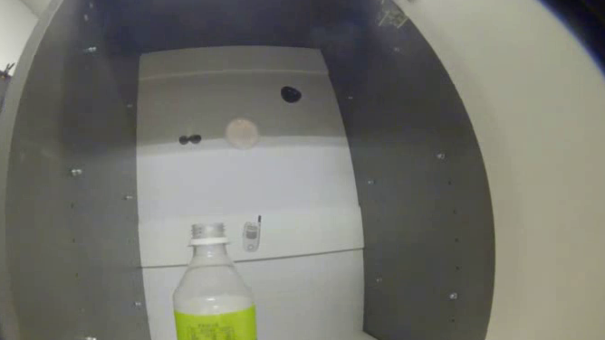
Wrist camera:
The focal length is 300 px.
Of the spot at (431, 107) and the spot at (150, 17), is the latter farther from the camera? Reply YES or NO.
YES
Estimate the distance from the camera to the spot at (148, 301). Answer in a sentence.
The z-distance from the camera to the spot at (148, 301) is 32.6 cm.
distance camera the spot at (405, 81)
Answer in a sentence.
From the lens, the spot at (405, 81) is about 34.0 cm away.
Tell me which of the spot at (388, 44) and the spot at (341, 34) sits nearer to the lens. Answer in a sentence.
Measured from the camera, the closer of the spot at (388, 44) and the spot at (341, 34) is the spot at (388, 44).
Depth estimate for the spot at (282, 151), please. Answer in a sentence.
The distance between the lens and the spot at (282, 151) is 47.3 cm.
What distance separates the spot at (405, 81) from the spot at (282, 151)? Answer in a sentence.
In the real scene, the spot at (405, 81) and the spot at (282, 151) are separated by 23.5 cm, point to point.
